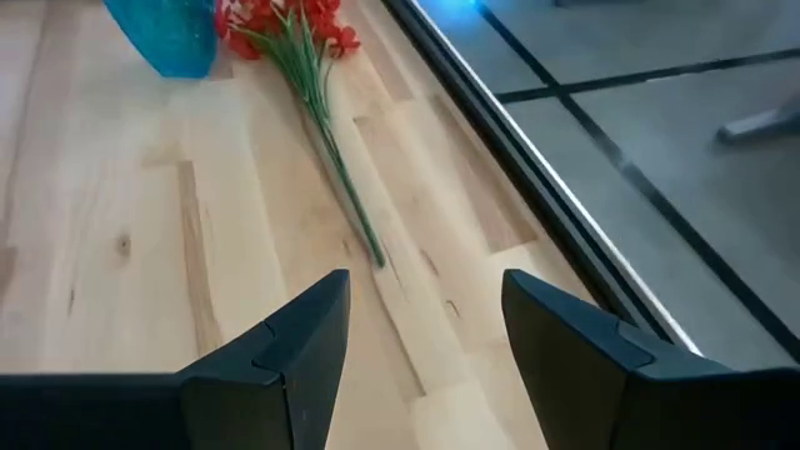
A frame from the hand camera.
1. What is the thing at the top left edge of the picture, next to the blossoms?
It's a shiny, see-through blue object that looks like a vase or cup, partly out of view.
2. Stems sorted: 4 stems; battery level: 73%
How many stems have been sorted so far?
4 stems
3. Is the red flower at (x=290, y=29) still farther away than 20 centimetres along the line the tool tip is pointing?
yes
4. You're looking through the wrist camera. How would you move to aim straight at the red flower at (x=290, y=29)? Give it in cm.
left by 11.2; up by 9.0
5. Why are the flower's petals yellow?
They aren't yellow; they're red.
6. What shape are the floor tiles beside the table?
Flat and four-sided
